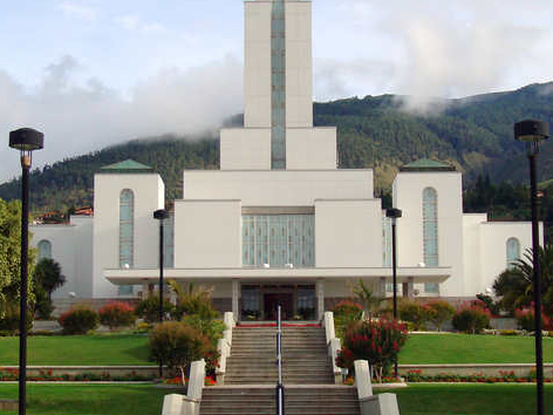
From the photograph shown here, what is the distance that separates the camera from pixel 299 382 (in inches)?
1000

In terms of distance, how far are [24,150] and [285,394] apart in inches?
377

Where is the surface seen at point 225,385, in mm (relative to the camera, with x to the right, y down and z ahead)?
(-1378, 4808, 23359)

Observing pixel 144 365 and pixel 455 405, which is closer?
pixel 455 405

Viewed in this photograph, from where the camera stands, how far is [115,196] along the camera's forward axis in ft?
187

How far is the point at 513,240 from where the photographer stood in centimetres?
5822

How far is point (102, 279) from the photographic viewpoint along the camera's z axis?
5570 centimetres

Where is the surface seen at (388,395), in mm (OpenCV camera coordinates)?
(2300, 3866, 17718)

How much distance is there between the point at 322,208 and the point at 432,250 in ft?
28.1

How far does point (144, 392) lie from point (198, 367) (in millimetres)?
2546

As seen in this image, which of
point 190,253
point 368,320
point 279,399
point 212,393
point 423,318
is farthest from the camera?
point 190,253

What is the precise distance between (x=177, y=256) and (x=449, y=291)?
58.7 feet

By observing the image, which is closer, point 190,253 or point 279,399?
point 279,399

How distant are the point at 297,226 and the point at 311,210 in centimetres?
140

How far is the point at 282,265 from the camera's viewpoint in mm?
52557

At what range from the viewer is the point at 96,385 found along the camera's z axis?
948 inches

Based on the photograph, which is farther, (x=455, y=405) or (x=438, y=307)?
(x=438, y=307)

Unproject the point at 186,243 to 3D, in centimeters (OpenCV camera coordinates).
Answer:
(-541, 216, 5218)

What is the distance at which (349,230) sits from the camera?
52.1 meters

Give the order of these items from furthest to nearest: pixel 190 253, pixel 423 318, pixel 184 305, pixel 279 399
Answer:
pixel 190 253 → pixel 423 318 → pixel 184 305 → pixel 279 399

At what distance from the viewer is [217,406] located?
20.5 meters

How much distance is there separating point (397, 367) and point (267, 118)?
33714 mm

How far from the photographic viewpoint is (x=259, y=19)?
58897mm
